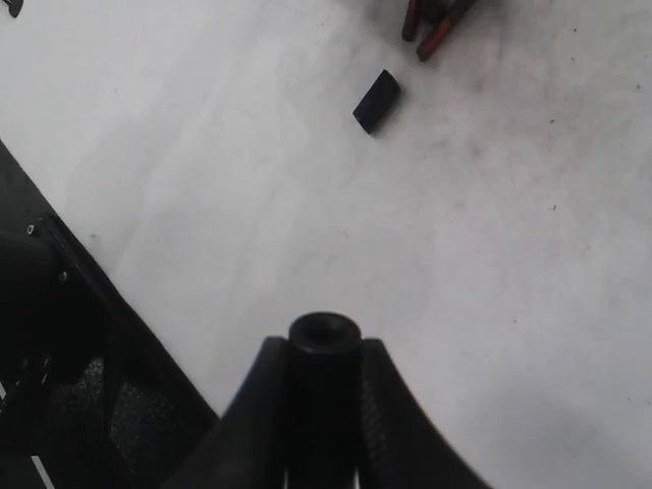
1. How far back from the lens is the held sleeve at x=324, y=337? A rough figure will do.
approx. 4 in
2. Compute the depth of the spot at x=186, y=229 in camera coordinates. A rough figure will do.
approx. 15 in
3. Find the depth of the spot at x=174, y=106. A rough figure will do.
approx. 16 in
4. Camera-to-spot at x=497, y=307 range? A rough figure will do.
approx. 11 in
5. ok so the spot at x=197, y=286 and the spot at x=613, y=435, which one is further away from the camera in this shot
the spot at x=197, y=286
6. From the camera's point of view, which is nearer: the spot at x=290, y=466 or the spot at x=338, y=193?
the spot at x=290, y=466
